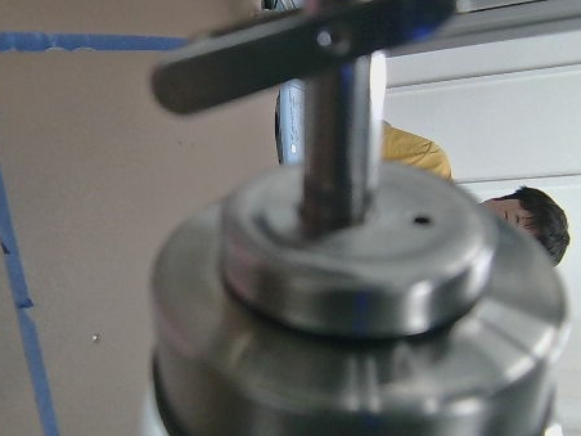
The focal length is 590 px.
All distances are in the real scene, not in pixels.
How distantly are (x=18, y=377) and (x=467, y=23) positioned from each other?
462mm

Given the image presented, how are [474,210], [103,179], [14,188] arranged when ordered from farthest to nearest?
[103,179] > [14,188] > [474,210]

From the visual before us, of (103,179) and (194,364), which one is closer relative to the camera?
(194,364)

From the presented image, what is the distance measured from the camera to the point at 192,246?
0.137m

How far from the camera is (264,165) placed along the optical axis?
61.2 centimetres

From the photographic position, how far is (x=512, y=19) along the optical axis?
1.735 feet

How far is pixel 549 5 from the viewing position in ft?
1.698

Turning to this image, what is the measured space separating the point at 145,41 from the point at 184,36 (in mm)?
62

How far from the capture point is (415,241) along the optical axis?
11.8cm

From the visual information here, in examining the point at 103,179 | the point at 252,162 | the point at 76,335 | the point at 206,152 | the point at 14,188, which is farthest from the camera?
the point at 252,162

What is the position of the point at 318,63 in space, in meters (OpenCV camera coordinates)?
(0.005, -0.027, 0.103)

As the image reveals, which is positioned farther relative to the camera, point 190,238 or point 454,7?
point 190,238

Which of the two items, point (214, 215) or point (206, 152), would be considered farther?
point (206, 152)

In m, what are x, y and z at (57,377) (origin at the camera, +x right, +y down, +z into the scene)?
(-0.122, 0.083, 0.308)

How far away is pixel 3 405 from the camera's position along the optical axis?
0.274 meters

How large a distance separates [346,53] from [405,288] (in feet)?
0.139

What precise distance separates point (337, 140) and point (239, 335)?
0.041 metres

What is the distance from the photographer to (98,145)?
0.350 meters

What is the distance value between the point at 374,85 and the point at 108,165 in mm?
278

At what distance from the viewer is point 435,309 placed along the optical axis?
108mm

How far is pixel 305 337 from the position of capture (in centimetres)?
10.9

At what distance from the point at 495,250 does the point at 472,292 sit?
0.059 feet

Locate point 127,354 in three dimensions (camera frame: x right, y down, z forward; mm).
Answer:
(-101, 85, 369)
